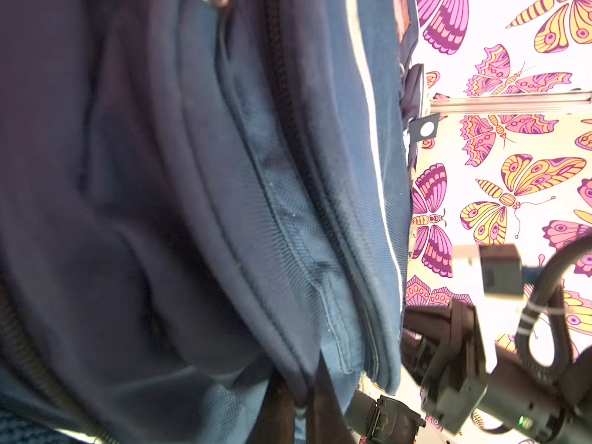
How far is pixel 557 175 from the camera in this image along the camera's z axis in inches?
24.81

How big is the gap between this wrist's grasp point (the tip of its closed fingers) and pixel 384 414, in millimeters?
471

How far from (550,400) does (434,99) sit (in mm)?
814

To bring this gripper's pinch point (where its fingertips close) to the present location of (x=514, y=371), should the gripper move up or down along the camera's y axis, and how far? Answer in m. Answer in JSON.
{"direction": "down", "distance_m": 0.068}

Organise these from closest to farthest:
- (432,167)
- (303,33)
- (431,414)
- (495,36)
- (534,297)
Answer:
(303,33)
(534,297)
(431,414)
(495,36)
(432,167)

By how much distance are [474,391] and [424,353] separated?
4.7 cm

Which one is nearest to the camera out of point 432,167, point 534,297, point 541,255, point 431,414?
point 534,297

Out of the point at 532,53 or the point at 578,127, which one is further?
the point at 578,127

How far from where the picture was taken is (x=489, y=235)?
26.94 inches

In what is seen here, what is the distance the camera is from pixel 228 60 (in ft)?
0.176

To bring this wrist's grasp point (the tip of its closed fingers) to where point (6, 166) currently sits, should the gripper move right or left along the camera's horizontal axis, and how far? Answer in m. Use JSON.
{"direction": "left", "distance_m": 0.061}

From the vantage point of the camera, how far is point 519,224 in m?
0.653

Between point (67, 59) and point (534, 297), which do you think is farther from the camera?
point (534, 297)

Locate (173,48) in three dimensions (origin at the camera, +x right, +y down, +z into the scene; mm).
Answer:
(-25, -33, 50)

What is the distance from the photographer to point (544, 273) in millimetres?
179

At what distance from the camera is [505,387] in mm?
203

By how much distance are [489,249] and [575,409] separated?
12.2 cm

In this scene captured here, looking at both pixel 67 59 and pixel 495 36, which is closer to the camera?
pixel 67 59

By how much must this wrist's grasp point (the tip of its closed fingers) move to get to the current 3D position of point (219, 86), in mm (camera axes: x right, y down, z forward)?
(-17, -77, -41)

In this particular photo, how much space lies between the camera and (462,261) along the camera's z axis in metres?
0.194

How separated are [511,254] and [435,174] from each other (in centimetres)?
69.0

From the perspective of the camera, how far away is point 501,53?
575mm

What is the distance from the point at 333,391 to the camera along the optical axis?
7.0 cm

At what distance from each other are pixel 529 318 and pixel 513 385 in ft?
0.189

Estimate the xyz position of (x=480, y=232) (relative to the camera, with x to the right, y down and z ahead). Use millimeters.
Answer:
(524, 26, 697)

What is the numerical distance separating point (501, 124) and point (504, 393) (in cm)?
78.1

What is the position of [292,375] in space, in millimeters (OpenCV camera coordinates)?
(-1, 41, 72)
